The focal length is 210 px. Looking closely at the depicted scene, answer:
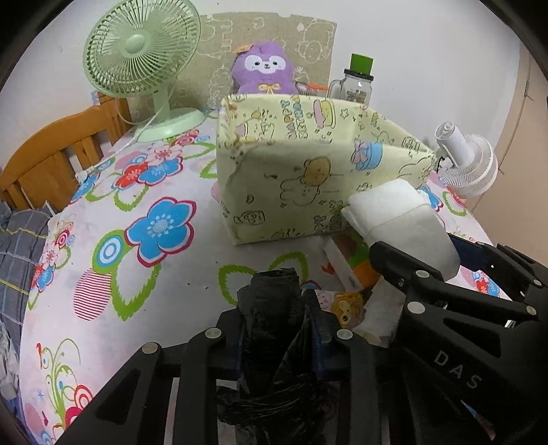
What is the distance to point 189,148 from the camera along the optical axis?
31.2 centimetres

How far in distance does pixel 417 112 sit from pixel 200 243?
2.668 feet

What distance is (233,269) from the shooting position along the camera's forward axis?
17.4 centimetres

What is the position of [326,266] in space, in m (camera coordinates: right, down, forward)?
(0.044, 0.024, 0.180)

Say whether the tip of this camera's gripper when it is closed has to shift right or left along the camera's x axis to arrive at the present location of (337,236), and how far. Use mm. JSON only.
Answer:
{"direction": "right", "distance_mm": 51}

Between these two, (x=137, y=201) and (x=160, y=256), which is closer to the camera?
(x=160, y=256)

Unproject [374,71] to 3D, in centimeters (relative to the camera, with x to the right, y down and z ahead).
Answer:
(29.1, -49.8, 42.3)

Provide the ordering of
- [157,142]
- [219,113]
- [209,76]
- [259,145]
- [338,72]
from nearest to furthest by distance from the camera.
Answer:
[259,145], [219,113], [157,142], [209,76], [338,72]

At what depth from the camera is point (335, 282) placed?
170 millimetres

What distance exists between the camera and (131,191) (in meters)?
0.236

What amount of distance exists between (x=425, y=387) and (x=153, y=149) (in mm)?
440

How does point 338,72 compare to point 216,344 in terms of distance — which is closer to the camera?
point 216,344

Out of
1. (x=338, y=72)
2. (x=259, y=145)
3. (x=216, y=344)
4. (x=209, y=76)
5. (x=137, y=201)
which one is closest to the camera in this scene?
(x=216, y=344)

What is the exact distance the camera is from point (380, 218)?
129 millimetres

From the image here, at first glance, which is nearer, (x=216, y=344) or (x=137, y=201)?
(x=216, y=344)

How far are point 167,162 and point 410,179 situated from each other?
0.325m

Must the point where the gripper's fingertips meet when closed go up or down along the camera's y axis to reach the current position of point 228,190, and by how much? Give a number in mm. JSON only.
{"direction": "up", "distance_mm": 67}

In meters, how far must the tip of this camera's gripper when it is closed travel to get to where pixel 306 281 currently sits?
0.047

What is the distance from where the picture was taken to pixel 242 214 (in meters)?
0.151

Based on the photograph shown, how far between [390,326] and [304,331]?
0.066m

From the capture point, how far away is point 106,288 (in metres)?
0.148

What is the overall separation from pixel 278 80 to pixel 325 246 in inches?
15.09

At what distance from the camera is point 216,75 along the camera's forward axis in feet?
1.319

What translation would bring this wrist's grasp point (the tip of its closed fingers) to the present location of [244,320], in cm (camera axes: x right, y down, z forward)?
(-1.3, -0.1, -4.7)

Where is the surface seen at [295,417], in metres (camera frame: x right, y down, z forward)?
(0.008, 0.072, 0.062)

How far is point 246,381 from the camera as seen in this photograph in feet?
0.235
